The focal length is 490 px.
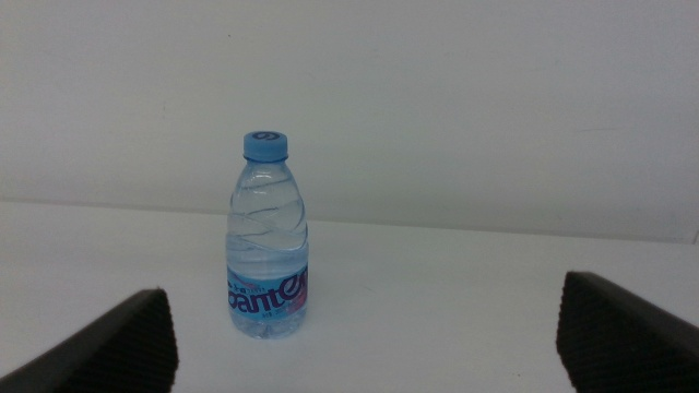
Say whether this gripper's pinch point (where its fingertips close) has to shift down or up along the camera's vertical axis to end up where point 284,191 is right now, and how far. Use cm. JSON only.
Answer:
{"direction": "up", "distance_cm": 3.5}

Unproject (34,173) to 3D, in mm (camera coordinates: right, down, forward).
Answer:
(-407, -30, 643)

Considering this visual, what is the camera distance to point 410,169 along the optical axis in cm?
63.1

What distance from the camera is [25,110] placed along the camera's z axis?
0.607 metres

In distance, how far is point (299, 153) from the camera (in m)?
0.626

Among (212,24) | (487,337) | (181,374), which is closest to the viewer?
(181,374)

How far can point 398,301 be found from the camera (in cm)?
46.8

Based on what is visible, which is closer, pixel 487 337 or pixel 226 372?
pixel 226 372

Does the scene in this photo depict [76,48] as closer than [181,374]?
No

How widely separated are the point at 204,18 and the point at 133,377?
530mm

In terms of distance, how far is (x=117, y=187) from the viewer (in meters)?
0.651

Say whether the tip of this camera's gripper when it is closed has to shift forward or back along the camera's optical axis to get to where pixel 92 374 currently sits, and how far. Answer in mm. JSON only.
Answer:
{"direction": "back", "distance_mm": 33}

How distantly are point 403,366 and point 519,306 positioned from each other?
0.150 meters

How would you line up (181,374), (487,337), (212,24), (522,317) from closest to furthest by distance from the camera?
1. (181,374)
2. (487,337)
3. (522,317)
4. (212,24)

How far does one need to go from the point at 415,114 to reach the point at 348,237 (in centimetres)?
17.0

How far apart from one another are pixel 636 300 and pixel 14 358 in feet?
1.342

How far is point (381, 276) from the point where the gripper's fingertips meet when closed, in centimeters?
39.3

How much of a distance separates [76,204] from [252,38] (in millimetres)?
330

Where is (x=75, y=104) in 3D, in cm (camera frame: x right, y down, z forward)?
(-33.1, -11.1, 60.3)

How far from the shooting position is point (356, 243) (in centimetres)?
56.2

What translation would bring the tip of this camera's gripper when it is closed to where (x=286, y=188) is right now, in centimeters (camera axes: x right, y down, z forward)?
(-5.3, -3.7, 24.9)

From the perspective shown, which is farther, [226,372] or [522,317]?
[522,317]

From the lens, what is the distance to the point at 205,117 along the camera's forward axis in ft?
1.996

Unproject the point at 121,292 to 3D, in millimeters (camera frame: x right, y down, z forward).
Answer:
(-203, 86, 445)

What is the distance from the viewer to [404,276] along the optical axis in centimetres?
51.0

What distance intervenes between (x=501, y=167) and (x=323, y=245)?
0.250 m

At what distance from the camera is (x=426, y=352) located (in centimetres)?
40.9
